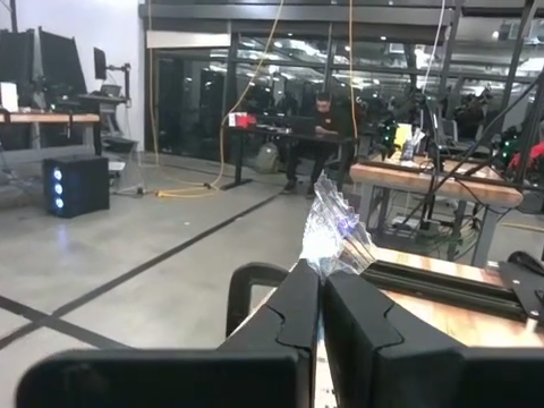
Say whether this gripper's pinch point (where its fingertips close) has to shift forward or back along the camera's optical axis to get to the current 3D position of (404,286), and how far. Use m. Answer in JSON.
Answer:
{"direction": "forward", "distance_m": 0.445}

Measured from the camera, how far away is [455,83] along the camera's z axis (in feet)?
12.477

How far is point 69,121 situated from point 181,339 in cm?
238.7

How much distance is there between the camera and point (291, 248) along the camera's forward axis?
2.834m

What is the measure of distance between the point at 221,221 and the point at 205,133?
2181mm

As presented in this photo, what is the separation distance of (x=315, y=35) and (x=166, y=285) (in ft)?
11.383

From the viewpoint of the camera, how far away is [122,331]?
1.748 meters

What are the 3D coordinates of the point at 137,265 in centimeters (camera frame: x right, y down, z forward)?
(-86.5, 39.9, 240.0)

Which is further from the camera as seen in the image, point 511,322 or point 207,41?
point 207,41

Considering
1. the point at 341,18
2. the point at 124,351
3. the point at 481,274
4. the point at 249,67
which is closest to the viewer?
the point at 124,351

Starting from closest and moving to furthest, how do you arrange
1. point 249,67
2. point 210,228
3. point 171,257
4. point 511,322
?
1. point 511,322
2. point 171,257
3. point 210,228
4. point 249,67

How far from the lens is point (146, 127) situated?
5.291 metres

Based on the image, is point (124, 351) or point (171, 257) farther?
point (171, 257)

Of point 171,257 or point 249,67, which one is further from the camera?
point 249,67

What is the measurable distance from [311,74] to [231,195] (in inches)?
68.61

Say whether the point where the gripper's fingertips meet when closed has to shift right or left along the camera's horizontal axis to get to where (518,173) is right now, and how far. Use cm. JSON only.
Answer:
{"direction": "right", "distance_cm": 114.3}

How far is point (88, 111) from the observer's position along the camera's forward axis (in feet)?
11.487

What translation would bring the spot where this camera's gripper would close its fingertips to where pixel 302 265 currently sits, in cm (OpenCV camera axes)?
(-0.7, -0.4, -1.1)

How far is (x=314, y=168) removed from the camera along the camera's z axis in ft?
13.403

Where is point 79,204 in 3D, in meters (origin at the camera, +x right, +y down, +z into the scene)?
(-1.636, 0.005, 3.188)

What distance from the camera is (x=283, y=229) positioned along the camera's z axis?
323.4 centimetres

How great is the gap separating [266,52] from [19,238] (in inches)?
131.01

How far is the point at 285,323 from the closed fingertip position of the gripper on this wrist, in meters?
0.045

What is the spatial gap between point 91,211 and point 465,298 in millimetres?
3336

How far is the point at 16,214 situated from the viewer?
122.87 inches

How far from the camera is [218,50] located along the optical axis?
4.816 metres

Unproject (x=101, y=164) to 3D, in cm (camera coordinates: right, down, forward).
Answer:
(-149.6, -34.3, 328.3)
